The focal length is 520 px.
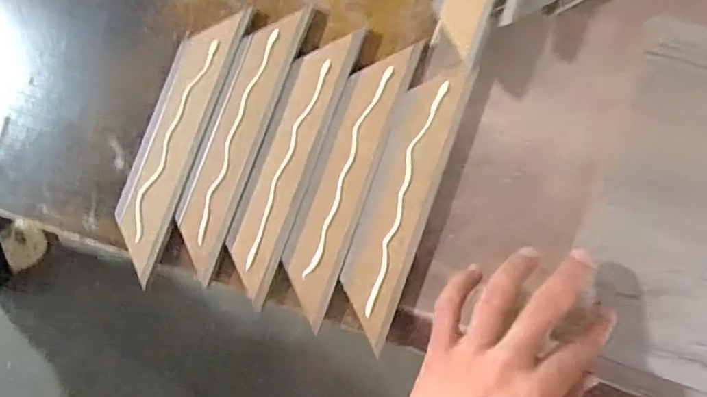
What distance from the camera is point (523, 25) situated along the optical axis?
374 mm

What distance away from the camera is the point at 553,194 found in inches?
14.36

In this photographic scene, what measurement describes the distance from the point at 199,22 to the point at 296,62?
8.5 centimetres

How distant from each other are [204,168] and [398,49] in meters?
0.17

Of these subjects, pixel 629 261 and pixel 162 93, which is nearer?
pixel 629 261

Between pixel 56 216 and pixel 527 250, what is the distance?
35.8cm

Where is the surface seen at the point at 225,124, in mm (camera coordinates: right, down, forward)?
(-99, -57, 398)

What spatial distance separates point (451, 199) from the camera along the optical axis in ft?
1.25

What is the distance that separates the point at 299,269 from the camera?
383mm

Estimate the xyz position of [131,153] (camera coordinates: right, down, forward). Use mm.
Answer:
(-176, -36, 411)

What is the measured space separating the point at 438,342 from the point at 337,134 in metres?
0.17

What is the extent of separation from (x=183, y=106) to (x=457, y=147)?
21.1 centimetres

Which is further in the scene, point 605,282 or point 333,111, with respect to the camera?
point 333,111

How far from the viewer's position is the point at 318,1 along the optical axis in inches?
15.73

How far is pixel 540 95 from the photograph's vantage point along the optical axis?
372mm

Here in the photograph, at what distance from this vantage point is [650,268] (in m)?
0.35

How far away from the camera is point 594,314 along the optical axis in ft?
1.10

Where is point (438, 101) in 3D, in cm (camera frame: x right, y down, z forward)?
(6.2, -7.1, 37.7)

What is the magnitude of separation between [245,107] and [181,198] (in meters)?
0.09

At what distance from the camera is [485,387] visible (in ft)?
0.99

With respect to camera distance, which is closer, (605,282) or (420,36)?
(605,282)
